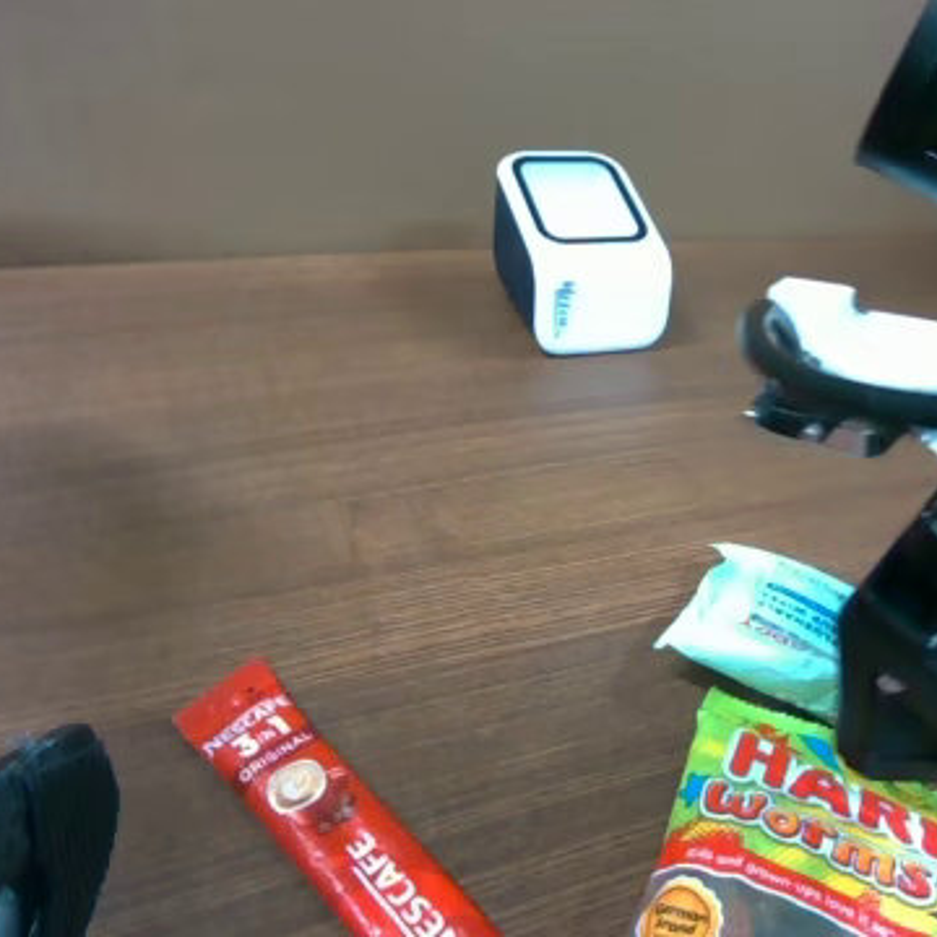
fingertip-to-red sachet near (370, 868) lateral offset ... Left 5.0 cm.
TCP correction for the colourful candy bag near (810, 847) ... Right 7.5 cm, down 13.0 cm.
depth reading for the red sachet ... 24.0 cm.
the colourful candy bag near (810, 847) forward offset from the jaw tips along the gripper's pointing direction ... 9.7 cm.
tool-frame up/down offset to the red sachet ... Down 13.6 cm.
